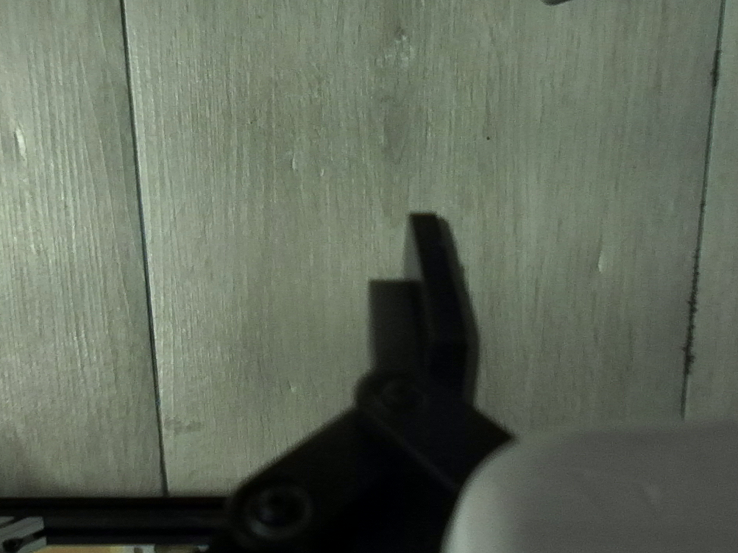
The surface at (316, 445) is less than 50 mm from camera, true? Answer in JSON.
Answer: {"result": false}
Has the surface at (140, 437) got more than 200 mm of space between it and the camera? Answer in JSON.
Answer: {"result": true}
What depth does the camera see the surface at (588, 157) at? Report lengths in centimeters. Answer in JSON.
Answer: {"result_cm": 42.7}
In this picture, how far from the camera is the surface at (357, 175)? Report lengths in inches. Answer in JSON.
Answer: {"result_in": 17.0}
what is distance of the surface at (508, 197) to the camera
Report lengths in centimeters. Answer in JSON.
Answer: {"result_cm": 43.5}
